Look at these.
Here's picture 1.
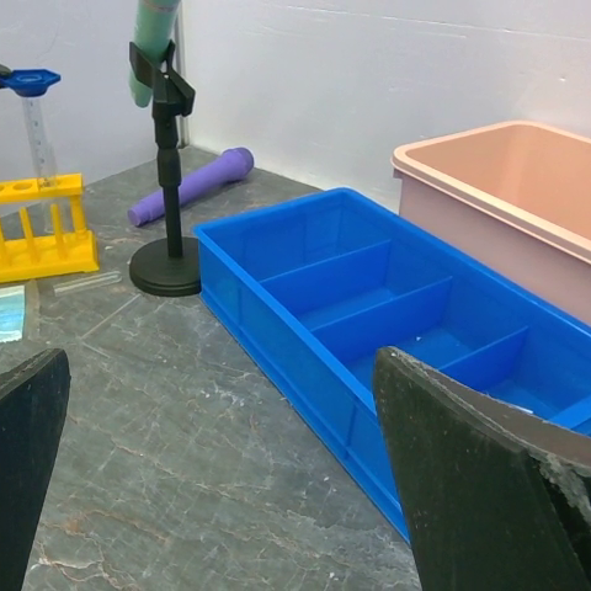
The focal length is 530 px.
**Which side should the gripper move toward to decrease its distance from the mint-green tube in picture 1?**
left

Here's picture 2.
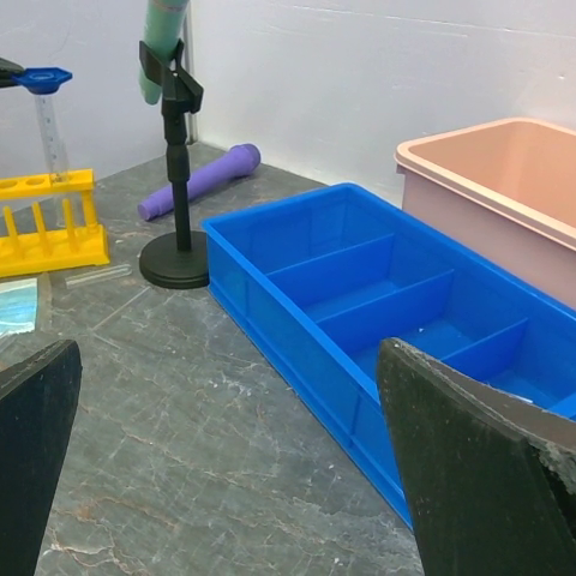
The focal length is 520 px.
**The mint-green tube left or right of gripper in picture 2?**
left

